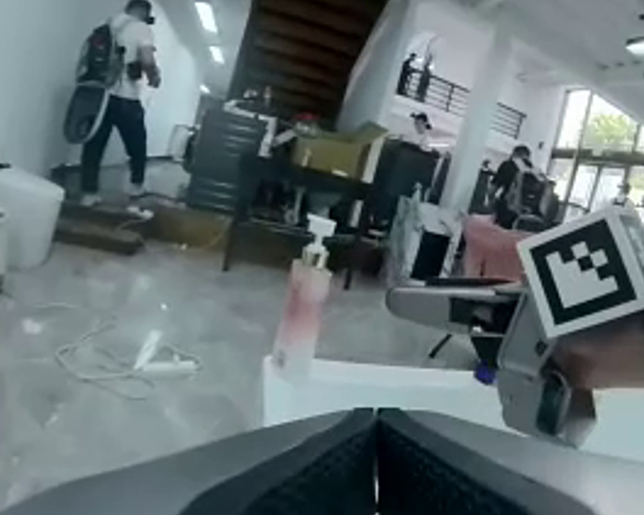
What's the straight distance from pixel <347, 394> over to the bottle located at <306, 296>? 0.6 feet
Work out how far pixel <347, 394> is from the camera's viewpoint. 2.0 feet
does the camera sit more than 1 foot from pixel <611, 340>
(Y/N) N
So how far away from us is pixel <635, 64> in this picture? 9.0 feet
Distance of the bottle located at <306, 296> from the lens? 1.8 feet
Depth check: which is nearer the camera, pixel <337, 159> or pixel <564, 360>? Pixel <564, 360>
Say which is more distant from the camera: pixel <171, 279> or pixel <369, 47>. Pixel <369, 47>
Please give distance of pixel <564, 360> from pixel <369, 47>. 14.5 feet
